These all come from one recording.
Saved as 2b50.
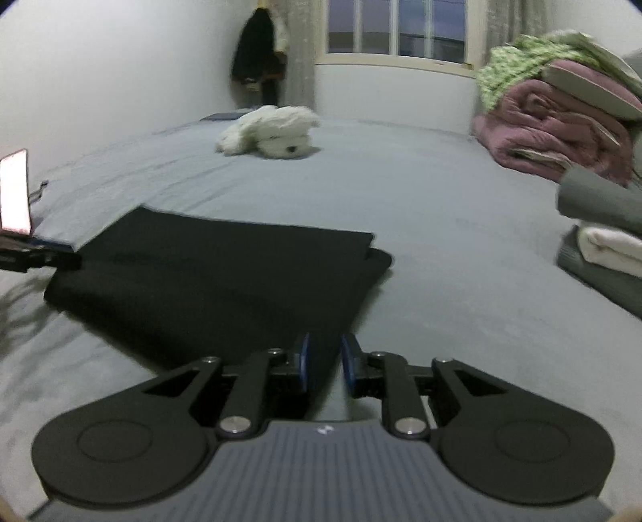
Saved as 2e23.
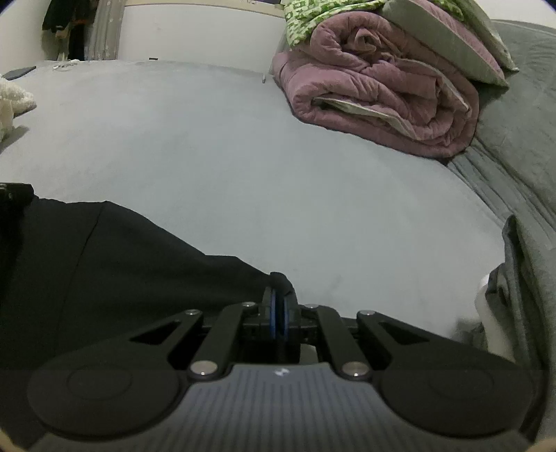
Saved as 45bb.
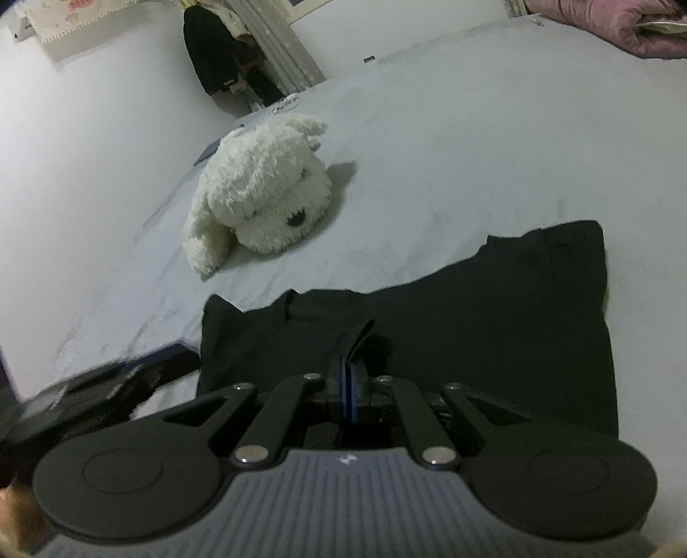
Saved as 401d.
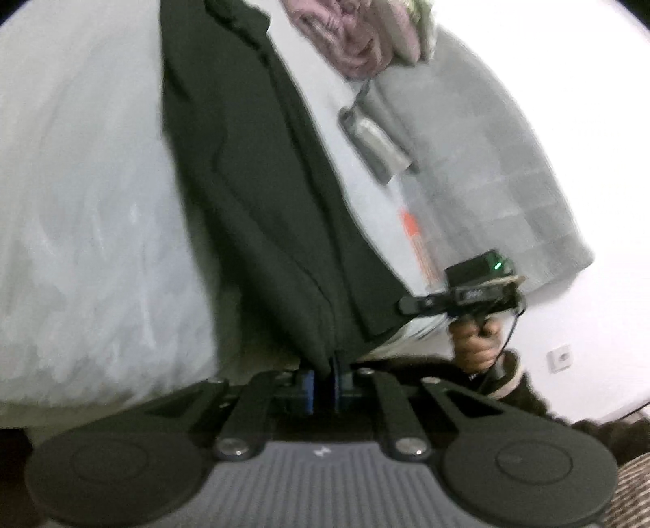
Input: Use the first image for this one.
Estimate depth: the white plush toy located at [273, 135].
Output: About 57.7cm.
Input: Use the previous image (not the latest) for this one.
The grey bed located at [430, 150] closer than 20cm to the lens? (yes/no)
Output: No.
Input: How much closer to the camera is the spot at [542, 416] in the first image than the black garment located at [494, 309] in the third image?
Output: 9.7cm.
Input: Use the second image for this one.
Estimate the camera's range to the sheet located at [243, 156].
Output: About 30.3cm.
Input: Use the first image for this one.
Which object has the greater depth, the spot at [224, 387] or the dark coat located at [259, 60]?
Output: The dark coat located at [259, 60].
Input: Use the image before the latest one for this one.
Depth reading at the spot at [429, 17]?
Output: About 136.0cm.
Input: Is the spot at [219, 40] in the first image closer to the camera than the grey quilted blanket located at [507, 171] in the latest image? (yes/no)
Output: No.
